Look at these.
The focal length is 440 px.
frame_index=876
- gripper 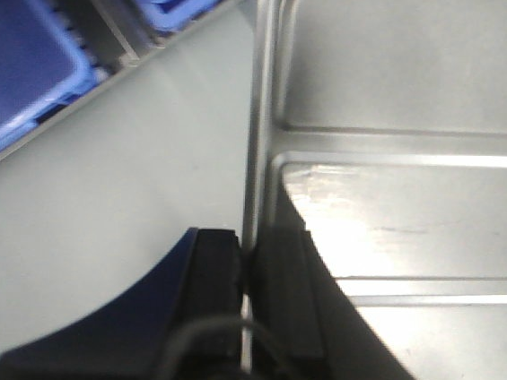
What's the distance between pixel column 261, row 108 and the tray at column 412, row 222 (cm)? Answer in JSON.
{"answer_cm": 6.8}
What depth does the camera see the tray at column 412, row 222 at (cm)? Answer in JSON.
{"answer_cm": 15.0}
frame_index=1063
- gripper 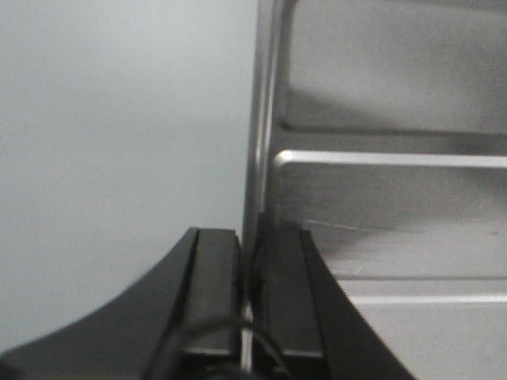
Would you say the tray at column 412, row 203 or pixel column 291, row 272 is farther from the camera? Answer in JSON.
{"answer": "tray at column 412, row 203"}
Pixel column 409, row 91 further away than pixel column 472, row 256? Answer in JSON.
{"answer": false}
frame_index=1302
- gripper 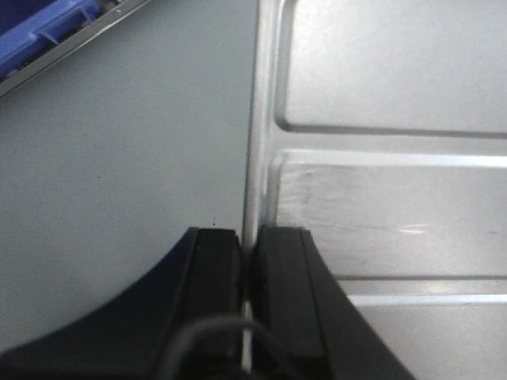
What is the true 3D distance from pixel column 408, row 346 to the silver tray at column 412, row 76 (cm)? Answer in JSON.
{"answer_cm": 8.6}
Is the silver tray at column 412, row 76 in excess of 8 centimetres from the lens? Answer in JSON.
{"answer": true}
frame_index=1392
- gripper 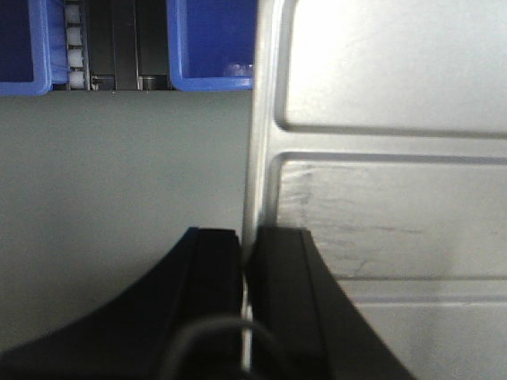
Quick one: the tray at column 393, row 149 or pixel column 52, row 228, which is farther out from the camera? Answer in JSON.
{"answer": "pixel column 52, row 228"}
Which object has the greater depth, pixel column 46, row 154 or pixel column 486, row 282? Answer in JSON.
{"answer": "pixel column 46, row 154"}
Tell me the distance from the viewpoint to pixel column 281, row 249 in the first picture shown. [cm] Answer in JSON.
{"answer_cm": 9.4}
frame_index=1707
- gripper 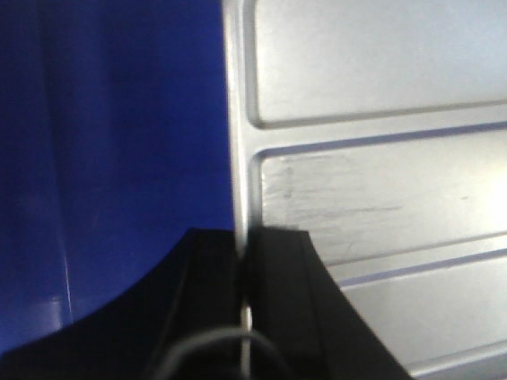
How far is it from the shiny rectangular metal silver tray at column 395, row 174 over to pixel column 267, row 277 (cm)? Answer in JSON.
{"answer_cm": 7.0}
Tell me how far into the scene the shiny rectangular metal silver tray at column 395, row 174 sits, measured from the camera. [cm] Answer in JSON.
{"answer_cm": 14.4}
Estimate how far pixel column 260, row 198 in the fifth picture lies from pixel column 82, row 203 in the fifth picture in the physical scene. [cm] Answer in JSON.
{"answer_cm": 16.4}
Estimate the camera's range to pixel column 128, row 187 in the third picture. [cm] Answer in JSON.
{"answer_cm": 91.7}
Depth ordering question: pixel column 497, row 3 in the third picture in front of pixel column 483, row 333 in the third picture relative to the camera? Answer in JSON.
{"answer": true}
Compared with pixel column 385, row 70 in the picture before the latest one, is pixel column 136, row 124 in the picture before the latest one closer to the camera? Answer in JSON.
{"answer": false}
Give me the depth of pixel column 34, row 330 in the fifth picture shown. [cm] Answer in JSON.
{"answer_cm": 24.9}
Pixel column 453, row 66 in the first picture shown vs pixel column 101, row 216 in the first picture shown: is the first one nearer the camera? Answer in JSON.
{"answer": true}
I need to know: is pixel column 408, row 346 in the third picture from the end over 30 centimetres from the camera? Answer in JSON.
{"answer": false}
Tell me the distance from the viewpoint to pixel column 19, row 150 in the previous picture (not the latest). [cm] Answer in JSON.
{"answer_cm": 88.9}
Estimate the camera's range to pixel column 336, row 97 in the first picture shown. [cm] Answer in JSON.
{"answer_cm": 12.8}
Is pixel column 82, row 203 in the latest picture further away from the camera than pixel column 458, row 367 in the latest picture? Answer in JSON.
{"answer": true}
